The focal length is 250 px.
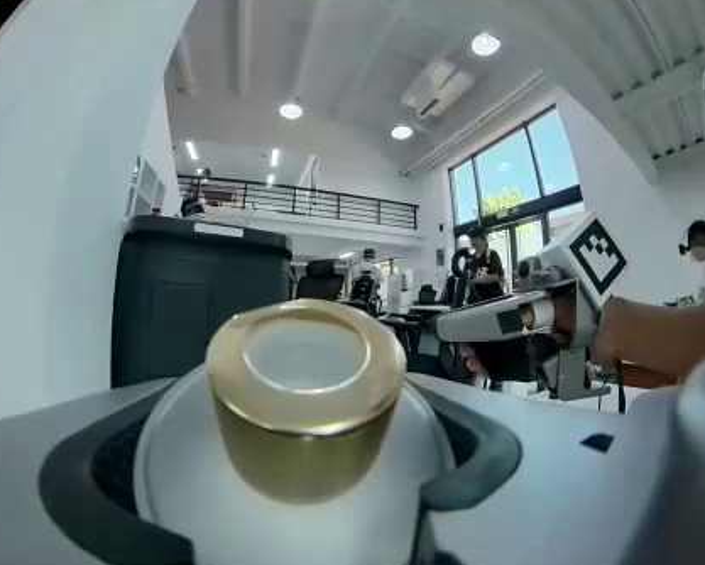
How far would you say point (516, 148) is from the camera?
4711 millimetres

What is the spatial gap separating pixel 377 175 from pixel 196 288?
22.613 feet

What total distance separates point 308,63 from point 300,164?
241.8 centimetres

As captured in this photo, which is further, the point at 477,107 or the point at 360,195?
the point at 360,195

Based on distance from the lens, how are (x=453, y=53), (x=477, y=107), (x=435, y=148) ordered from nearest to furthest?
(x=453, y=53)
(x=477, y=107)
(x=435, y=148)

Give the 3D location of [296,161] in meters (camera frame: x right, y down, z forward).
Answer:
(-1.324, -3.037, 5.812)

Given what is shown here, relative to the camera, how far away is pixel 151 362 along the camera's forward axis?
49.4 centimetres

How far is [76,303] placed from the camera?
0.923 feet

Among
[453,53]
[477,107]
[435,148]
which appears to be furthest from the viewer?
[435,148]

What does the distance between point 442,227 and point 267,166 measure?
478.6 centimetres

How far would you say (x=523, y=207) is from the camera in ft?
15.662

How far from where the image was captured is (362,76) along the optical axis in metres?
4.524

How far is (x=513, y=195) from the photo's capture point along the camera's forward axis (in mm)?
4979

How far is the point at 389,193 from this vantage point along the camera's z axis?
6923 millimetres

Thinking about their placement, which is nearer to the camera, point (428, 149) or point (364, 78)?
point (364, 78)

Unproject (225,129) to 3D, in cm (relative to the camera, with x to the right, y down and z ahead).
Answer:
(-288.7, -362.7, 483.2)

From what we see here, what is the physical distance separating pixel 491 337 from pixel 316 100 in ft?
22.323

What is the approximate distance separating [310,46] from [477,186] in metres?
4.887

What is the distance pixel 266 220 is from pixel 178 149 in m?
2.888

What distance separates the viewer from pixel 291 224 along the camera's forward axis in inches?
231.57

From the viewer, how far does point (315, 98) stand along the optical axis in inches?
205.80

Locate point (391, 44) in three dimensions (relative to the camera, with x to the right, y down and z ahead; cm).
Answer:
(99.7, -451.5, 378.3)
